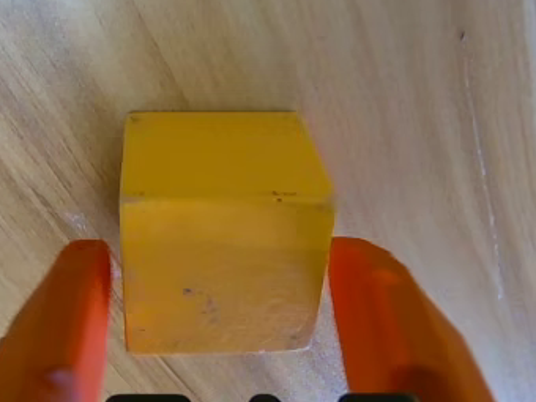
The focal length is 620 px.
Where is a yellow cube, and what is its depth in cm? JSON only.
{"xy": [229, 213], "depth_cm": 11.4}
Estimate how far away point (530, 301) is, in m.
0.183
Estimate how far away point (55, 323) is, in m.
0.112
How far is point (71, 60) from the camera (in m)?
0.135
